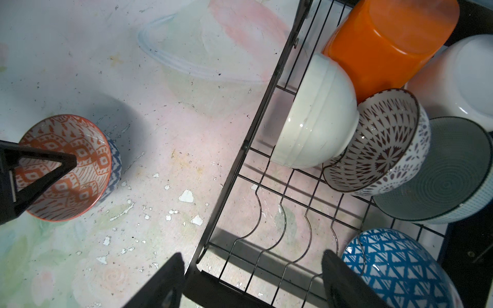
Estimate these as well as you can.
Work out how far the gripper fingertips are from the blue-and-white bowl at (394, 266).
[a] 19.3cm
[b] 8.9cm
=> [a] 19.3cm
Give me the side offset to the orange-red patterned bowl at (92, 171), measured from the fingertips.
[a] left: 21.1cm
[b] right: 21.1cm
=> [a] left: 21.1cm
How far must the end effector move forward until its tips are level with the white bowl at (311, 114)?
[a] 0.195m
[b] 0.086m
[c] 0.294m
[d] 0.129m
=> [b] 0.086m
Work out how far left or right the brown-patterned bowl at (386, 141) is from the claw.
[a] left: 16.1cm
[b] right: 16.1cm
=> [b] right: 16.1cm
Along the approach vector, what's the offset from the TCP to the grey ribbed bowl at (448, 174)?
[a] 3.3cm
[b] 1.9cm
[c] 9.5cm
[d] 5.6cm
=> [c] 9.5cm
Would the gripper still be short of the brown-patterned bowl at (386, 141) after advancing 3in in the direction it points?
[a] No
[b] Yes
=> [b] Yes
